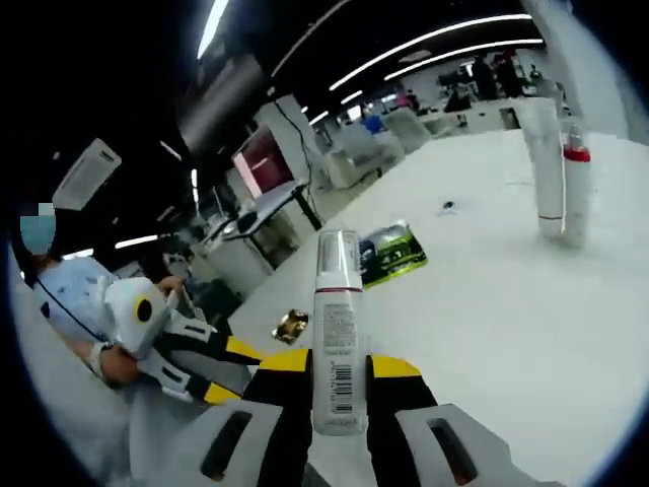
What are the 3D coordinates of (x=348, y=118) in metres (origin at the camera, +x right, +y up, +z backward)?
(0.258, 3.289, -4.445)

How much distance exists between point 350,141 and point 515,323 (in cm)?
279.6

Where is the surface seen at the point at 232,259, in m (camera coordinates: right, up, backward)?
(-0.897, -0.043, -1.685)

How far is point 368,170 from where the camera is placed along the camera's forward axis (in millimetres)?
2538

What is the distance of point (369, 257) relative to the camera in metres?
0.377

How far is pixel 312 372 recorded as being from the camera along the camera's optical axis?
0.095 meters

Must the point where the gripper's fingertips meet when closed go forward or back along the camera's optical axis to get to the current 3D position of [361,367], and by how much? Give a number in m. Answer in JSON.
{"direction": "back", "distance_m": 0.034}

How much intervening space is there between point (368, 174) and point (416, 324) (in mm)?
2780

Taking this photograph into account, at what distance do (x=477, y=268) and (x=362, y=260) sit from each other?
201mm

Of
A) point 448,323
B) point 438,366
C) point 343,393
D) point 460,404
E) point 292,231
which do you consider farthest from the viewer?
point 292,231

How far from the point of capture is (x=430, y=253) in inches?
12.11

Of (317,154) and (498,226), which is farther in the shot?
(317,154)

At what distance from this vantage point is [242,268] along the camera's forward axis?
1746 millimetres

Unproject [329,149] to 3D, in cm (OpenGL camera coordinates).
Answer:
(-15.9, 194.0, -365.2)

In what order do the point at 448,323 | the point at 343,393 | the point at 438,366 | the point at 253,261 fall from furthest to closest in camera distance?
the point at 253,261 → the point at 448,323 → the point at 438,366 → the point at 343,393

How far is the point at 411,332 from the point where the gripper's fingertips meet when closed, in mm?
123

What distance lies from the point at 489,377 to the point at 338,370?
5.88 inches

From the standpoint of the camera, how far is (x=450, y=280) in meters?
0.246

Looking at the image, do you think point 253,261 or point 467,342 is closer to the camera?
point 467,342

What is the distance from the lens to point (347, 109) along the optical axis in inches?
169.73

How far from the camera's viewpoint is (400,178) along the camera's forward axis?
0.651m

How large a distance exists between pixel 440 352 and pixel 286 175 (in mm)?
662

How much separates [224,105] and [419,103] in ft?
15.817

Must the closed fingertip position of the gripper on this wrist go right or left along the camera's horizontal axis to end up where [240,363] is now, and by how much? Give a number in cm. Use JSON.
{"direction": "left", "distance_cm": 11.3}

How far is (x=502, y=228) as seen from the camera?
25.6 centimetres

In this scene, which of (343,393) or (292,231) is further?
(292,231)

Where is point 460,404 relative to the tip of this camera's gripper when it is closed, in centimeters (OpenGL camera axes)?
(9.5, -7.4, -0.1)
